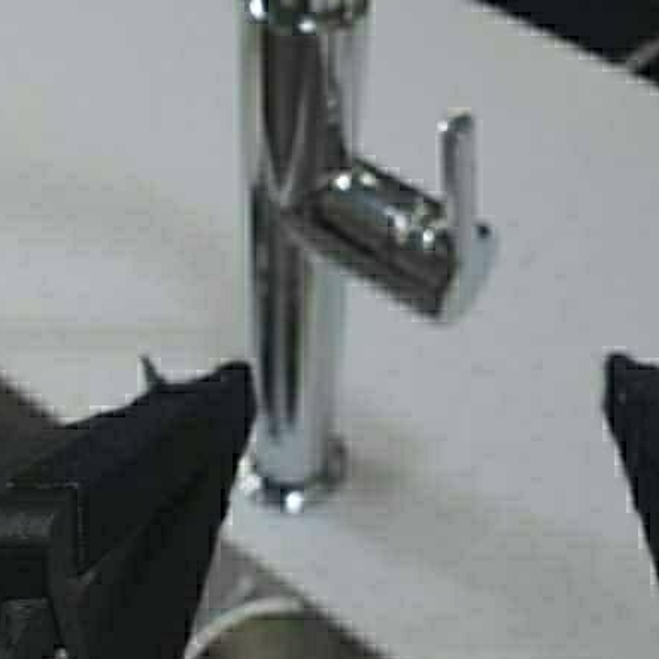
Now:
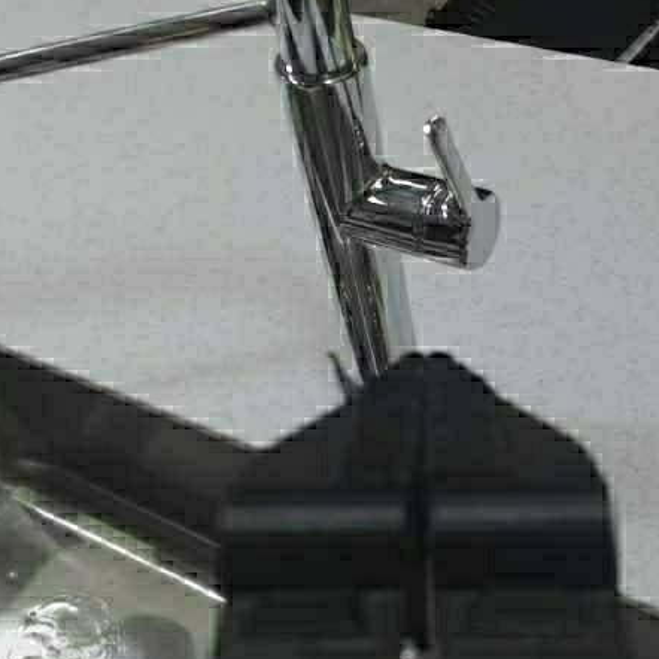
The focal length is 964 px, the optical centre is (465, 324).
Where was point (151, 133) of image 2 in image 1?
[73, 19]
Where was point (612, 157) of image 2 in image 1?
[611, 186]
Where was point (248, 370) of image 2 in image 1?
[121, 348]
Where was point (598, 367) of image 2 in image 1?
[550, 443]
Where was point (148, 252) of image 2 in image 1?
[32, 167]
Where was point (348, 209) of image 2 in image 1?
[297, 202]
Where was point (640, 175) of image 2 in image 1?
[639, 216]
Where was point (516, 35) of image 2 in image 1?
[512, 11]
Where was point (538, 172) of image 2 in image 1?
[524, 183]
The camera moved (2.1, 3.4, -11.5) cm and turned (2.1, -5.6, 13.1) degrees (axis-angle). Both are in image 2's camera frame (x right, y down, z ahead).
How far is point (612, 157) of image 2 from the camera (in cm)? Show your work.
Same point in image 1: (611, 186)
Lens distortion: small
Without the rotation = (611, 186) rotated by (-2.1, 5.6, -13.1) degrees = (675, 179)
Parallax in x = 675 - 612 = 63 px
Pixels from centre = 675 - 465 = 210 px
Depth = (focal length · move right - pixels from centre · move ahead) / parallax = (964 · 2.1 - 210 · (-11.5)) / 63 = (2024.4 - (-2415)) / 63 = 4439.4 / 63 = 70.5 cm
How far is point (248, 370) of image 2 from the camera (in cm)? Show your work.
Same point in image 1: (121, 348)
Lens distortion: small
Without the rotation = (121, 348) rotated by (-2.1, 5.6, -13.1) degrees = (240, 447)
Parallax in y = 447 - 370 = 77 px
Pixels from centre = 447 - 324 = 123 px
Depth = (focal length · move down - pixels from centre · move ahead) / parallax = (964 · 3.4 - 123 · (-11.5)) / 77 = (3277.6 - (-1414.5)) / 77 = 4692.1 / 77 = 60.9 cm
